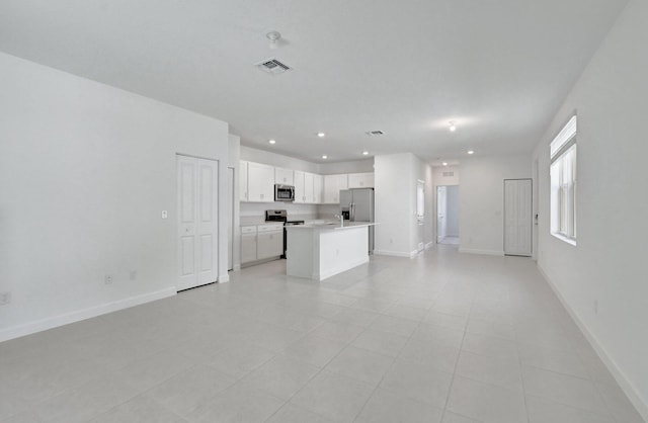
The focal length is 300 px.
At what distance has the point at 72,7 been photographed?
7.44 feet

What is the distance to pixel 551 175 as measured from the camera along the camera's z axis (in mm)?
5062

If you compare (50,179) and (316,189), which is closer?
(50,179)

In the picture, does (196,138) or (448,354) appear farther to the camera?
(196,138)

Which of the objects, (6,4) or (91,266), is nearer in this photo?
(6,4)

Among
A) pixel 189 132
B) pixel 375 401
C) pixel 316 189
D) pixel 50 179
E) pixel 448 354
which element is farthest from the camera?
pixel 316 189

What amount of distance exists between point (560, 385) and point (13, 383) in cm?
403

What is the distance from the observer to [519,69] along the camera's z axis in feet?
10.4

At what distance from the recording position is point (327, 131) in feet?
18.7

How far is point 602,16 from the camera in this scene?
7.62 ft

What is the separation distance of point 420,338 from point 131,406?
7.96ft

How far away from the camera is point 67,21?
2.45 meters

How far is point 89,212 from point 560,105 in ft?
20.6

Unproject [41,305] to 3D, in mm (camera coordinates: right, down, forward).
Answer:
(-2958, 979, 3146)

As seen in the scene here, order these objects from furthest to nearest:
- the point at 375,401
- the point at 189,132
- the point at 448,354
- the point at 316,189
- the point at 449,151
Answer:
the point at 316,189, the point at 449,151, the point at 189,132, the point at 448,354, the point at 375,401

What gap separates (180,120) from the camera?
14.6 ft

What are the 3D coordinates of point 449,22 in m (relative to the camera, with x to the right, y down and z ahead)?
(1.00, -1.50, 2.40)

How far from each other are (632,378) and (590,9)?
8.69 ft

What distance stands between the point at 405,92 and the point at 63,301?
4662 millimetres

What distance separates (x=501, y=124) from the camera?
17.1 ft

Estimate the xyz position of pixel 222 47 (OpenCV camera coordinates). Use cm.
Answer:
(-94, -152, 279)

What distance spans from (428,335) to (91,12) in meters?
4.05

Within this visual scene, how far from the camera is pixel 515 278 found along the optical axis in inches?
217
